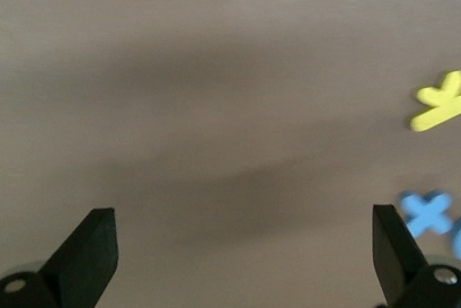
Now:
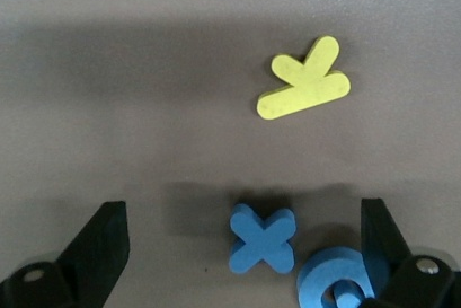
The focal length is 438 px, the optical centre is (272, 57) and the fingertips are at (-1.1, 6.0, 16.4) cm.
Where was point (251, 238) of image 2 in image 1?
[417, 212]
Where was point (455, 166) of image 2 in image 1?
out of view
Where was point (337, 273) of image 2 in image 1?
out of view
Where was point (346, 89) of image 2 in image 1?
out of view
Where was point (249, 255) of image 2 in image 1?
[418, 224]
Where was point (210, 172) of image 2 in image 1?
[382, 172]
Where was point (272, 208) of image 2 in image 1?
[427, 190]
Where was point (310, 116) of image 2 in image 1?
[447, 125]
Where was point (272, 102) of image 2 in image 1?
[421, 119]
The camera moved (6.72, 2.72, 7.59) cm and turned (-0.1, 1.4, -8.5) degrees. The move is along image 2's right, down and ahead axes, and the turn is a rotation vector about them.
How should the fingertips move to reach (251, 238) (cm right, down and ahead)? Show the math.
Same point in image 1: (417, 212)
Lens distortion: small
With the camera's turn undone = (417, 212) rotated by (0.1, -1.4, 8.5) degrees = (381, 229)
Shift in x = 381 - 251 = 130 px
Pixels from centre = 381 - 272 = 109 px
Depth = (focal length × move right - pixels from centre × move ahead) / shift = (438 × 6.72 - 109 × 7.59) / 130 = (2943.36 - 827.31) / 130 = 2116.05 / 130 = 16.3 cm
Right of the camera = (x - centre x) × depth / focal length = (251 - 272) × 16.3 / 438 = -0.8 cm
Down from the camera = (y - centre y) × depth / focal length = (238 - 57) × 16.3 / 438 = 6.7 cm
From the fingertips = (right, down, depth) - fingertips = (-0.8, 6.7, 16.3) - (-1.1, 6.0, 16.4) = (0.3, 0.7, -0.1) cm
Would closing now pinch that exact spot? yes
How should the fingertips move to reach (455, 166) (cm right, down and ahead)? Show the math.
Same point in image 1: out of view, so can't triangulate
Depth by eye ≈ 16.2 cm
Right of the camera = (x - centre x) × depth / focal length = (455 - 272) × 16.2 / 438 = 6.8 cm
Down from the camera = (y - centre y) × depth / focal length = (166 - 57) × 16.2 / 438 = 4.0 cm
From the fingertips = (right, down, depth) - fingertips = (6.8, 4.0, 16.2) - (-1.1, 6.0, 16.4) = (7.9, -2.0, -0.2) cm
Would closing now pinch that exact spot? no
